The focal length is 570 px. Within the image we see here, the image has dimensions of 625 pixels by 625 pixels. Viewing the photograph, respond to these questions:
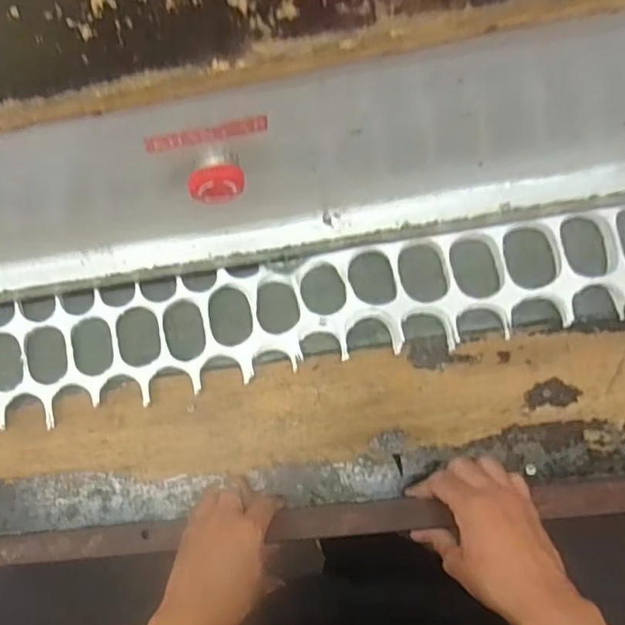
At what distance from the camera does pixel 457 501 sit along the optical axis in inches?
18.39

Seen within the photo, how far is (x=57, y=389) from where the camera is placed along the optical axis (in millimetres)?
537

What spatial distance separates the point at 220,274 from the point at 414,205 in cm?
17.8

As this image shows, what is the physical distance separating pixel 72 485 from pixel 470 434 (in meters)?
0.389

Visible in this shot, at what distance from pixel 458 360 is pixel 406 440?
9.0 centimetres

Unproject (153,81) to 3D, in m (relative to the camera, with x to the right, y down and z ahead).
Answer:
(-0.089, -0.122, 0.329)

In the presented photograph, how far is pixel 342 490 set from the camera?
542mm

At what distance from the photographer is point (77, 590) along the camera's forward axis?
1402mm

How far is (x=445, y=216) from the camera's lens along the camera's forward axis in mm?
550

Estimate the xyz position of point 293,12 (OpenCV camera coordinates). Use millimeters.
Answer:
(-16, -152, 341)

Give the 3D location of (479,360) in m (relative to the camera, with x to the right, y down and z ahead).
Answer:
(0.149, 0.053, 0.587)

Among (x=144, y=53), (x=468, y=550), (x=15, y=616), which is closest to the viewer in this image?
(x=144, y=53)

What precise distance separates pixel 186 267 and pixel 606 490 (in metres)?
0.412

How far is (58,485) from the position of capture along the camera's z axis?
524 millimetres

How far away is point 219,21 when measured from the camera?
338 millimetres

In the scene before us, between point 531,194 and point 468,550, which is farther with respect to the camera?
point 531,194

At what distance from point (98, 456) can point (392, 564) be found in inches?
15.52

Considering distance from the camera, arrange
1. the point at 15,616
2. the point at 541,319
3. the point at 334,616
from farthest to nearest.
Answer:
the point at 15,616 → the point at 334,616 → the point at 541,319

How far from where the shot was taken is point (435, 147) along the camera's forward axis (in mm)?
614

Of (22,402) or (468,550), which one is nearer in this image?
(468,550)

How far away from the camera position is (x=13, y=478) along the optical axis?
1.711 ft

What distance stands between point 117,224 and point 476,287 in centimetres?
33.7

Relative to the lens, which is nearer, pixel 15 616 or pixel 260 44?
pixel 260 44
